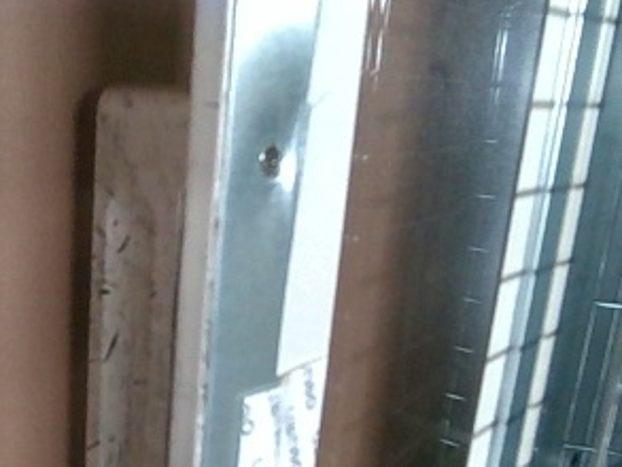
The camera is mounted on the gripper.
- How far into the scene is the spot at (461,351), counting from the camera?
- roughly 25.4 cm
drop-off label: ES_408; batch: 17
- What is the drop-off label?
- The drop-off label is ES_408.
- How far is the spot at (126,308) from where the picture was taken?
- roughly 14.6 cm
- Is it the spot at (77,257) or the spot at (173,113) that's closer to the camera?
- the spot at (173,113)
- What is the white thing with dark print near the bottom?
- It looks like a printed label or sticker.
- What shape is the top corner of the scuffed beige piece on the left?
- Rounded
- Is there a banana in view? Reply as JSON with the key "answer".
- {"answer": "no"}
